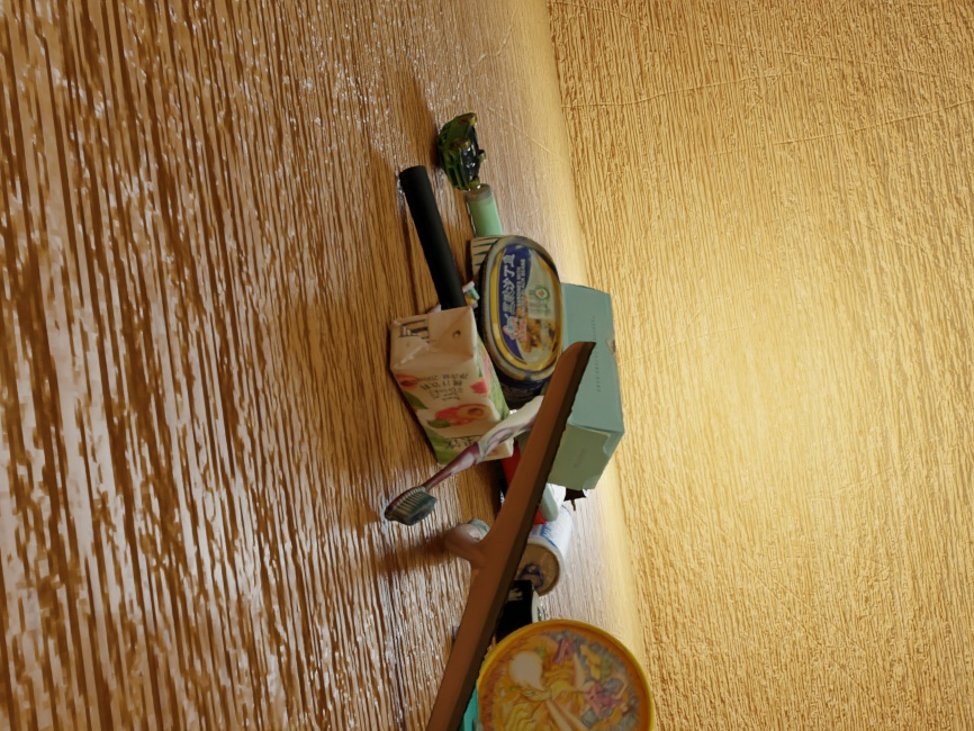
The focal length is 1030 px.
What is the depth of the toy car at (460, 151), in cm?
87.0
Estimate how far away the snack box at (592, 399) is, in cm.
86.7
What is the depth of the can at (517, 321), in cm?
85.0
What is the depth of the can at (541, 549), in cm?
91.6
